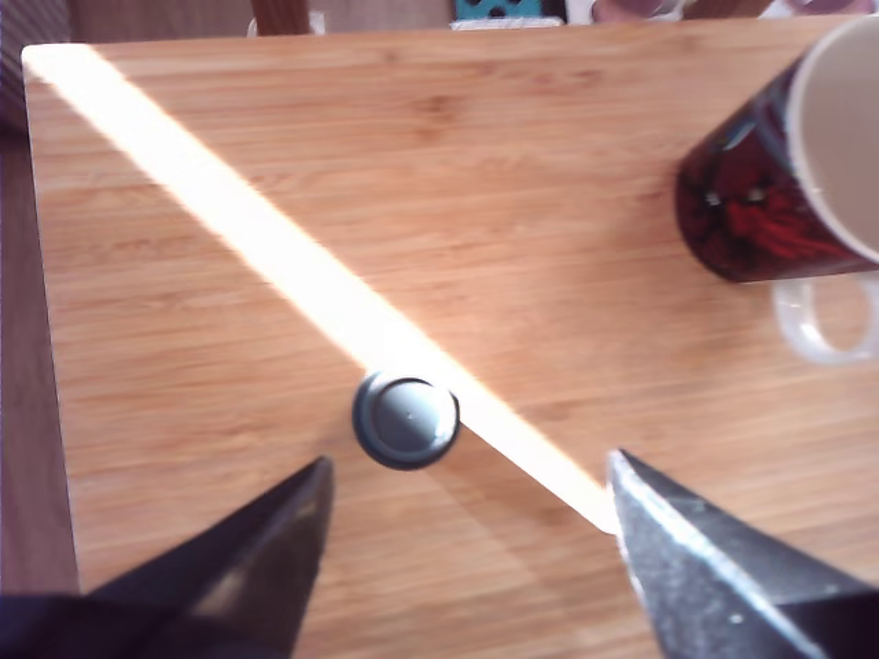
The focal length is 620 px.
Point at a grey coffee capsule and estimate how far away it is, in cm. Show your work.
Pixel: (405, 420)
Edge pixels: (352, 417), (461, 424)
Size in pixels = √((461 - 352)² + (424 - 417)²) = 109 px
True size ≈ 3.6 cm
Distance = focal length · true size / size in pixels = 620 · 3.6 / 109 = 20.5 cm
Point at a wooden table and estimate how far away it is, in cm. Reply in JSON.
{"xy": [550, 206], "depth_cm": 25.8}
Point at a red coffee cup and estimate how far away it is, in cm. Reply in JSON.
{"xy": [783, 165], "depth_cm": 19.7}
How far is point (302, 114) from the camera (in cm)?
24.4
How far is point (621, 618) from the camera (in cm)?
25.1
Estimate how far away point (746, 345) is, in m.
0.27
